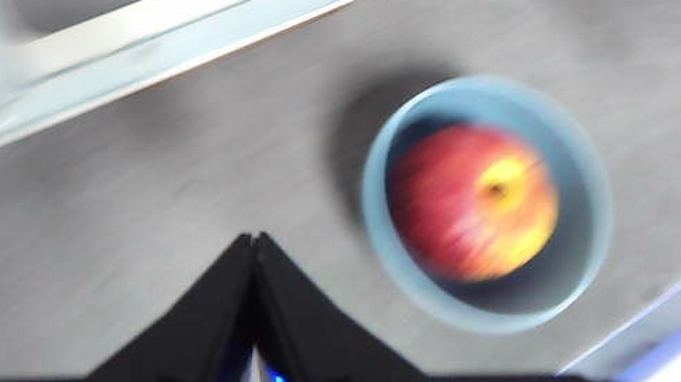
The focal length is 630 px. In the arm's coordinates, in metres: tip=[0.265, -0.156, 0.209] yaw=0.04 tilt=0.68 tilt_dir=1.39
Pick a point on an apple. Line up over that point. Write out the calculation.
Apple: pixel (471, 188)
Spot straight below the gripper: (186, 296)
Offset right in the picture ≈ 0.125 m
Offset up in the picture ≈ 0.045 m
Picture right, in the arm's axes = (cos(yaw), sin(yaw)) = (cos(0.04), sin(0.04)) = (0.999, 0.040)
Picture up, in the arm's axes = (-sin(yaw), cos(yaw)) = (-0.040, 0.999)
Move = offset right · picture right + offset up · picture up = 0.125 · (0.999, 0.040) + 0.045 · (-0.040, 0.999) = (0.123, 0.050) m
Target = tip + move = (0.265, -0.156) + (0.123, 0.050) = (0.388, -0.106) m
Length of the move = √(0.123² + 0.050²) = 0.133 m
Lined up to begin with (within 0.02 m)? 0.133 ≥ 0.02, so no
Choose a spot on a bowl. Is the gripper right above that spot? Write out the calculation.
Bowl: pixel (520, 300)
Spot straight below the gripper: (186, 296)
Offset right in the picture ≈ 0.160 m
Offset up in the picture ≈ -0.003 m
Picture right, in the arm's axes = (cos(yaw), sin(yaw)) = (cos(0.04), sin(0.04)) = (0.999, 0.040)
Picture up, in the arm's axes = (-sin(yaw), cos(yaw)) = (-0.040, 0.999)
Move = offset right · picture right + offset up · picture up = 0.160 · (0.999, 0.040) + (-0.003) · (-0.040, 0.999) = (0.160, 0.003) m
Target = tip + move = (0.265, -0.156) + (0.160, 0.003) = (0.425, -0.153) m
Length of the move = √(0.160² + 0.003²) = 0.160 m
Lined up (within 0.02 m)? 0.160 ≥ 0.02, so no
